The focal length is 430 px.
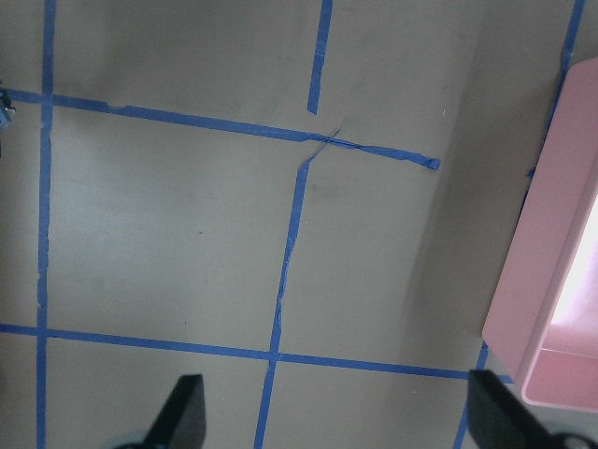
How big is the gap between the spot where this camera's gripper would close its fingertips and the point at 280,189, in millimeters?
287

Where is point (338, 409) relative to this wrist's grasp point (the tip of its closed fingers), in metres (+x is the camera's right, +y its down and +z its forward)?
(0.032, 0.152, 0.337)

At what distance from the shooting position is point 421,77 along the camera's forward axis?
1.353ft

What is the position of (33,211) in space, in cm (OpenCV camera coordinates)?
(-25.9, -1.4, 42.0)

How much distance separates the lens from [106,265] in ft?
1.437

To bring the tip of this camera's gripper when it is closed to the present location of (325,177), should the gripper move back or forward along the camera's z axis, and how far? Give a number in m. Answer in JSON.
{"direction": "forward", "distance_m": 0.270}

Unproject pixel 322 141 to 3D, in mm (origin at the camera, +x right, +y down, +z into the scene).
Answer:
(22, -82, 421)

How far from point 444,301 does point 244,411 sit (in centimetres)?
25.4

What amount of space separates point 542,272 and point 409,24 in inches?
10.14

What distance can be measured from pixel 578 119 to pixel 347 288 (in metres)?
0.268

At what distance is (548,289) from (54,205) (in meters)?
0.463

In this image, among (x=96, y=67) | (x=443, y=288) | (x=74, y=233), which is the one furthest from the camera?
(x=443, y=288)

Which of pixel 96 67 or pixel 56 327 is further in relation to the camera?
pixel 56 327

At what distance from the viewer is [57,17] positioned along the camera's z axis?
38.0cm

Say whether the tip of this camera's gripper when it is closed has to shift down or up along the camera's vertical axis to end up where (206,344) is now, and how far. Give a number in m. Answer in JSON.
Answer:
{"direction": "down", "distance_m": 0.070}

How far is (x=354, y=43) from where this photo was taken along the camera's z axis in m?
0.401

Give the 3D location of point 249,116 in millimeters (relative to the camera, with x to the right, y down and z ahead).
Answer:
(-48, -104, 411)

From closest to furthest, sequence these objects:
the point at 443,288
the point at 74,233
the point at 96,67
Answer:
the point at 96,67, the point at 74,233, the point at 443,288

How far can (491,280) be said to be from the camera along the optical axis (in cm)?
47.0

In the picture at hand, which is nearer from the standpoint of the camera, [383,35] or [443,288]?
[383,35]

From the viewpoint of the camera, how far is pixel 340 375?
48.6cm

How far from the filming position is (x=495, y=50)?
0.411m

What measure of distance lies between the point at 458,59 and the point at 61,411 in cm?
55.3

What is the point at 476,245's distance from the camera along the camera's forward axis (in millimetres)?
458

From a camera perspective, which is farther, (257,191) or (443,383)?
(443,383)

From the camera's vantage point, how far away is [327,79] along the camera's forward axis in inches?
16.04

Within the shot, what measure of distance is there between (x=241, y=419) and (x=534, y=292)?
33.7 centimetres
